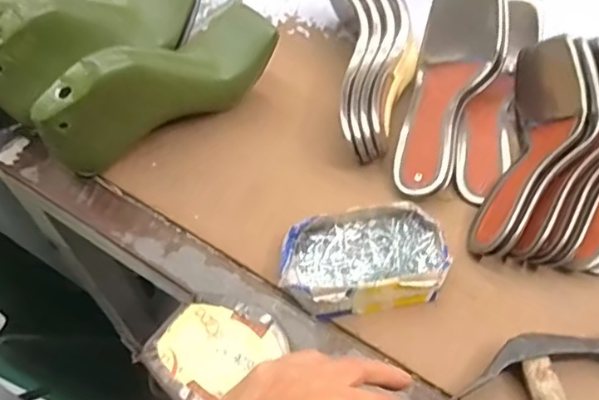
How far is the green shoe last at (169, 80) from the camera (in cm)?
49.2
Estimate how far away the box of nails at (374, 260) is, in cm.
45.2
